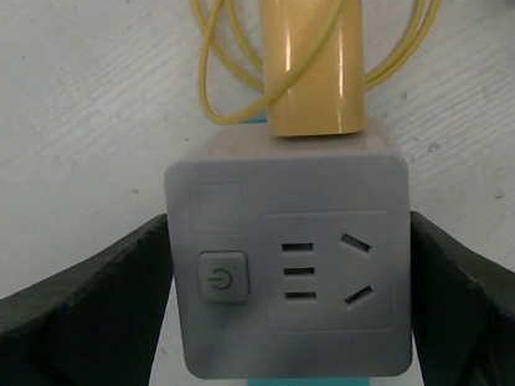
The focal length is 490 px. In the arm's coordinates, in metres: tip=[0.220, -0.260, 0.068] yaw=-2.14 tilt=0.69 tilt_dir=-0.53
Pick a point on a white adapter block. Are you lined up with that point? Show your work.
White adapter block: pixel (289, 228)
Where the gripper would land if lowered straight down: (289, 219)
Error right in the picture ≈ 0.002 m
Error up in the picture ≈ 0.008 m
Picture right, in the arm's axes = (cos(yaw), sin(yaw)) = (cos(-2.14), sin(-2.14)) = (-0.539, -0.842)
Picture up, in the arm's axes = (-sin(yaw), cos(yaw)) = (0.842, -0.539)
Move = error right * picture right + error up * picture up = 0.002 * (-0.539, -0.842) + 0.008 * (0.842, -0.539) = (0.006, -0.006) m
New position = tip + move = (0.220, -0.260) + (0.006, -0.006) = (0.226, -0.266) m
Distance to move = sqrt(0.006^2 + (-0.006)^2) = 0.008 m
Lined up (within 0.02 m)? 0.008 < 0.02, so yes
